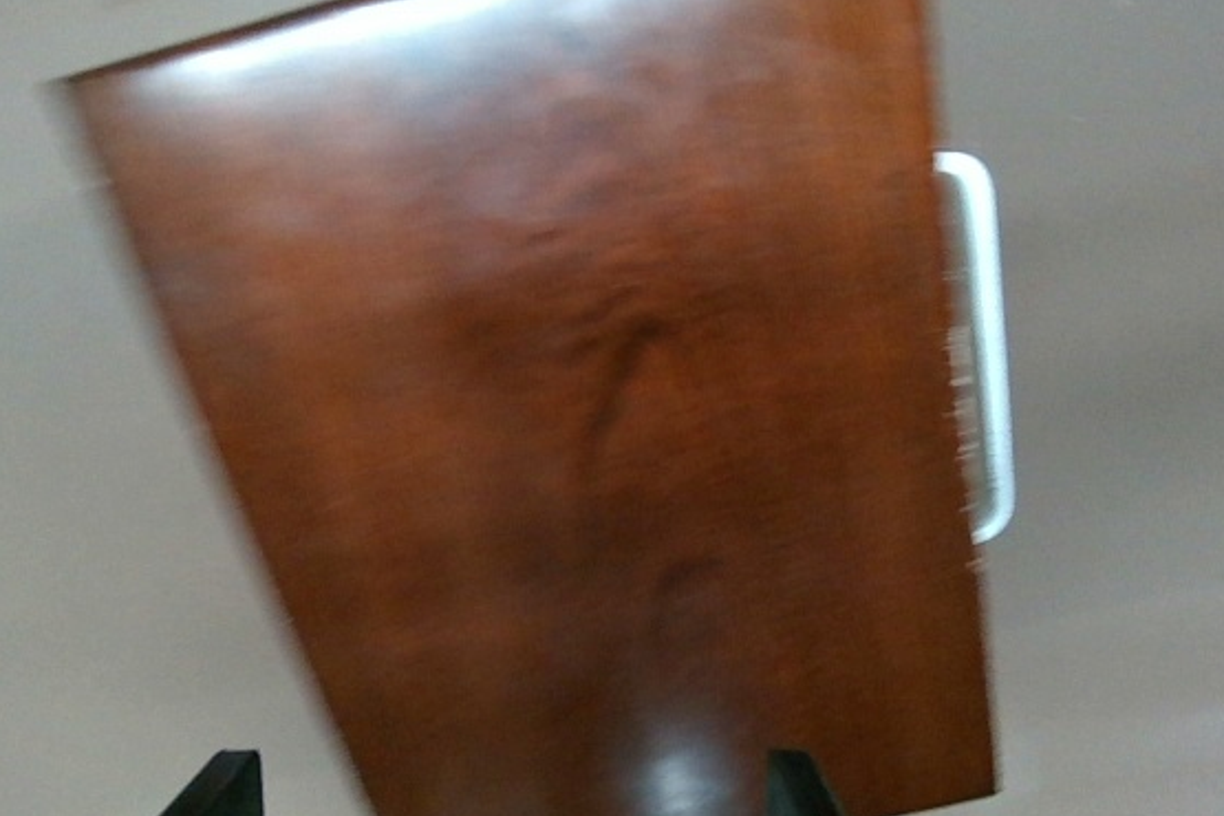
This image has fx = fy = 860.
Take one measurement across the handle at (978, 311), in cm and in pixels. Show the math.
Actual size ≈ 23.2 cm
Edges: (962, 153), (1001, 530)
Size in the image = sqrt((1001 - 962)^2 + (530 - 153)^2) = 379 px
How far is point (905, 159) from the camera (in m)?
0.260
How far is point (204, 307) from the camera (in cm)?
27.6
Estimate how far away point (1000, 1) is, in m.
0.431
